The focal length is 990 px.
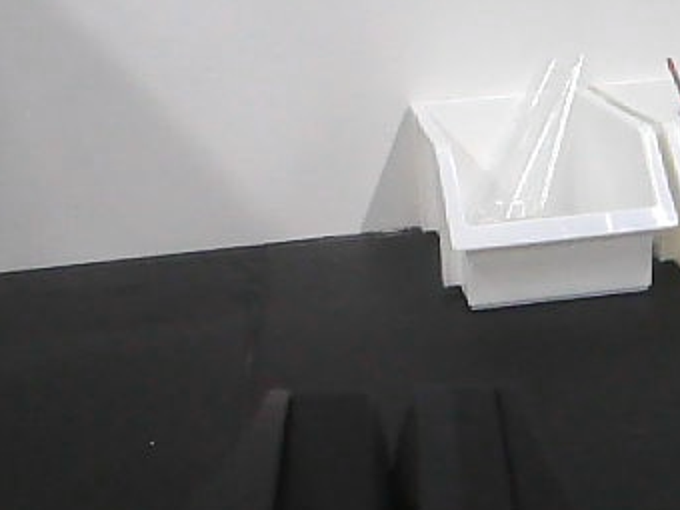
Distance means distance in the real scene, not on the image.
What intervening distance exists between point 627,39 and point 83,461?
1.871ft

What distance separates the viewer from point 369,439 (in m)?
0.105

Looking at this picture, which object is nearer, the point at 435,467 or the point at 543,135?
the point at 435,467

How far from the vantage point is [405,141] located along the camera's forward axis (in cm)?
86.4

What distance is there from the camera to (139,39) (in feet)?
2.708

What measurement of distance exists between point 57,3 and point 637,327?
1.717 ft

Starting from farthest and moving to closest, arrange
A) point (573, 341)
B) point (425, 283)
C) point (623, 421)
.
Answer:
point (425, 283)
point (573, 341)
point (623, 421)

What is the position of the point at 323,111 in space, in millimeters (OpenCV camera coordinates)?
(-15, -125, 852)

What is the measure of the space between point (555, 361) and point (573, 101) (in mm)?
309

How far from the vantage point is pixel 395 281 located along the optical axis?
76.3 cm

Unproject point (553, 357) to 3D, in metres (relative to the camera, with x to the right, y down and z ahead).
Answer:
(0.132, 0.063, 0.608)

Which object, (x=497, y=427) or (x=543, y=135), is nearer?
(x=497, y=427)

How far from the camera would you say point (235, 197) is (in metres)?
0.874

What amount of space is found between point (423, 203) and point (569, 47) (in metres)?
0.186

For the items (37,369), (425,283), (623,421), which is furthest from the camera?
(425,283)

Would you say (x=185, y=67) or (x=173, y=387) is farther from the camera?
(x=185, y=67)

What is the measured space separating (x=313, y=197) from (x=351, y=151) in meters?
0.054

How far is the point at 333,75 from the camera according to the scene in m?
0.842

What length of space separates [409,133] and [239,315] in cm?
24.2

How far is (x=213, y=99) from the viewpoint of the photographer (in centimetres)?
84.5

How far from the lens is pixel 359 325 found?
689 millimetres

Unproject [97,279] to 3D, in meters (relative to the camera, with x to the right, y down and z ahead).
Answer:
(-0.202, 0.019, 0.840)

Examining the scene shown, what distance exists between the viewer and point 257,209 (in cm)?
87.9
